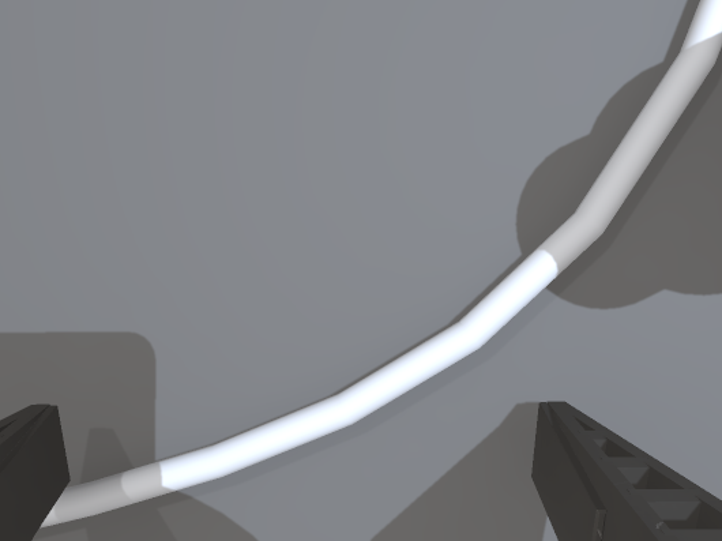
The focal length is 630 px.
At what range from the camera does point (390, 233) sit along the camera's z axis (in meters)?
0.125

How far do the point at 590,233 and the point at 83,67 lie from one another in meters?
0.105

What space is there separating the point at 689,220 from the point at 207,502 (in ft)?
0.362

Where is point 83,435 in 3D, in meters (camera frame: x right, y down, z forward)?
(-0.057, 0.034, 0.130)

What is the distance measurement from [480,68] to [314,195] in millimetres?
41

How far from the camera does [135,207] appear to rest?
12.8 centimetres

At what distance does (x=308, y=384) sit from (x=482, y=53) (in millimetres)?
74

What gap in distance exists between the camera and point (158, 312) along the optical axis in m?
0.128

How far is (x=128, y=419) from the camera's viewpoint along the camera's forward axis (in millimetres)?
129

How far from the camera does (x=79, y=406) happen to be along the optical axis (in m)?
0.130

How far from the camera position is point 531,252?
0.124 metres

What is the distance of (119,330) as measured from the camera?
12.9cm

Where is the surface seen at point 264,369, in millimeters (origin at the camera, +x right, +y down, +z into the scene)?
(-19, 20, 127)

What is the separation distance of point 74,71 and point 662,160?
118mm

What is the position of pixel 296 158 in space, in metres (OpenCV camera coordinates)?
(-0.013, -0.022, 0.125)

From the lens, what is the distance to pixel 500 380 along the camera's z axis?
4.92 inches

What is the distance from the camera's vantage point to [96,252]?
128mm
